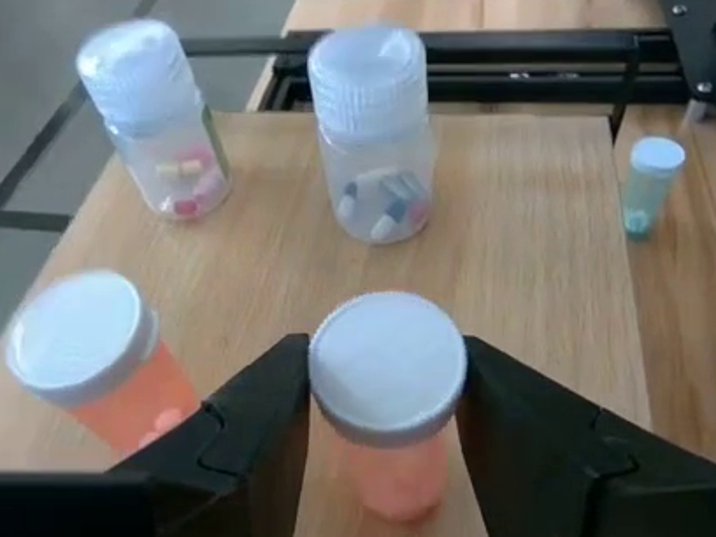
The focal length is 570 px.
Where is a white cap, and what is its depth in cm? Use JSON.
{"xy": [388, 355], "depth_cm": 9.5}
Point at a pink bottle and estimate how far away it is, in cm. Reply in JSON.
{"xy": [92, 358], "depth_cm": 10.3}
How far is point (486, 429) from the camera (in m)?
0.087
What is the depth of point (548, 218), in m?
0.182
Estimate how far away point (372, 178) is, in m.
0.169
